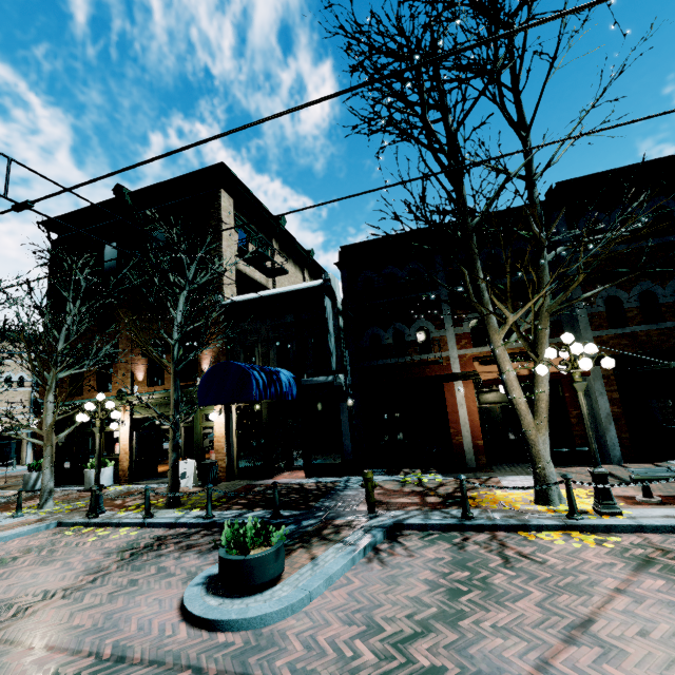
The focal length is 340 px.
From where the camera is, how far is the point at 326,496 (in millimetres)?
10016

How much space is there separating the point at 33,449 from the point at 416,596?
132ft

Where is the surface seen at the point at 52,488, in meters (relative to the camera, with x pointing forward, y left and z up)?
(12.07, 10.20, -5.41)

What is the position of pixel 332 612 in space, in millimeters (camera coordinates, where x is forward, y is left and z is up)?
(4629, 65, -3768)

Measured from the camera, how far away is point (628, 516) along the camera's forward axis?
6.53 m

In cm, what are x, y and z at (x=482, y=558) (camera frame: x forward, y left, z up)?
(572, -246, -375)

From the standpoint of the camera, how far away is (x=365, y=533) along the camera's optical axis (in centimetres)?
693

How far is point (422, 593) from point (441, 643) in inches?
41.2

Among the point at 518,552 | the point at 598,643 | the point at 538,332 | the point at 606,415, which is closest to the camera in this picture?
the point at 598,643

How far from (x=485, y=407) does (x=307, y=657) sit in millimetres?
10642

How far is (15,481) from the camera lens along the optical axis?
19.4 meters

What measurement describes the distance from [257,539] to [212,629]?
1.25m

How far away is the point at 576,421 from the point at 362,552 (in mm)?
9520

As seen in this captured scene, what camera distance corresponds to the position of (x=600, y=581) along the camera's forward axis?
15.6 ft

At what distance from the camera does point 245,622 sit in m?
4.43

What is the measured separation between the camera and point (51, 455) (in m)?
12.2

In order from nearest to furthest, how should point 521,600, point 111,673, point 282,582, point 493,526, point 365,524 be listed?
1. point 111,673
2. point 521,600
3. point 282,582
4. point 493,526
5. point 365,524

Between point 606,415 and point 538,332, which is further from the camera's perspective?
point 606,415

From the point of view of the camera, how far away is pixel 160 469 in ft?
60.1

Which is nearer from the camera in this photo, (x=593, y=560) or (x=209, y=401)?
(x=593, y=560)

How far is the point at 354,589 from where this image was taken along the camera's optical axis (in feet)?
16.9

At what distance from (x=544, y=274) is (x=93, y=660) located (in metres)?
11.0

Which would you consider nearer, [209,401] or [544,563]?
[544,563]
